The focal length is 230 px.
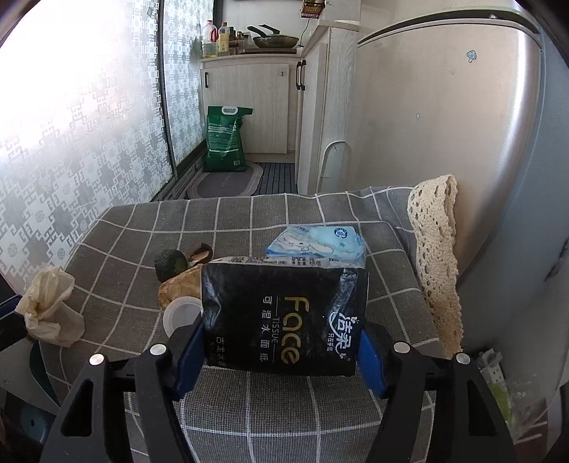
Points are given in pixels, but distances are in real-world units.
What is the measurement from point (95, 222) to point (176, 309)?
149 millimetres

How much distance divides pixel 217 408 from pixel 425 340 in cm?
12.6

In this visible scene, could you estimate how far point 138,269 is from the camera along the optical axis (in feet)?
0.524

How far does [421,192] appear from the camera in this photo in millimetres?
153

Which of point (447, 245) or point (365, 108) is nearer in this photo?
point (447, 245)

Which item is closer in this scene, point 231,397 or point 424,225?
point 231,397

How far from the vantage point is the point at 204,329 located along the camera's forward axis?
0.091m

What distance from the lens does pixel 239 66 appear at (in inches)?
41.38

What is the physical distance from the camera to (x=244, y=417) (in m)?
0.078

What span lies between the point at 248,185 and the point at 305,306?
3.842ft

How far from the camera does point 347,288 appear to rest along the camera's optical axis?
90 mm

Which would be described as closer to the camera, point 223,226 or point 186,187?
point 223,226

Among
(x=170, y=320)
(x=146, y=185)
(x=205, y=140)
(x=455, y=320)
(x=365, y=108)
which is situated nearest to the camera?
(x=170, y=320)

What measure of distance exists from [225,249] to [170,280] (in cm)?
5.8

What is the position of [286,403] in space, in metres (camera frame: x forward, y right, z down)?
(0.086, 0.001, 0.082)

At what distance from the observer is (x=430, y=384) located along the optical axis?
0.182 ft

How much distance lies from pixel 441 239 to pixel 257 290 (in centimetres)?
13.1

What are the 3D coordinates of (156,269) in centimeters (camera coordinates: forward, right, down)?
(14.6, -9.4, 2.7)

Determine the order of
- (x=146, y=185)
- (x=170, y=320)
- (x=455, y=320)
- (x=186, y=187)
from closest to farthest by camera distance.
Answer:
1. (x=170, y=320)
2. (x=455, y=320)
3. (x=146, y=185)
4. (x=186, y=187)

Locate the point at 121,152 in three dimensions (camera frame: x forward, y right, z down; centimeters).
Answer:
(58.7, -54.1, -27.3)

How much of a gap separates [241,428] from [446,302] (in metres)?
0.167

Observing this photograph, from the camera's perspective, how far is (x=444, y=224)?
0.128 m

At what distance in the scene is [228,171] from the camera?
1.326 m
